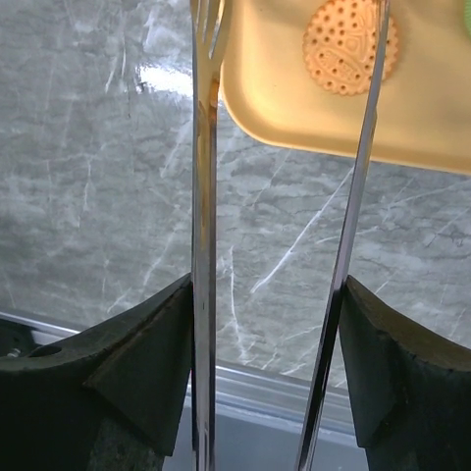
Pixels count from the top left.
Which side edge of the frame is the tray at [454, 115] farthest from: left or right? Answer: left
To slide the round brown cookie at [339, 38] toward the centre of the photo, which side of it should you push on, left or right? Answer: right
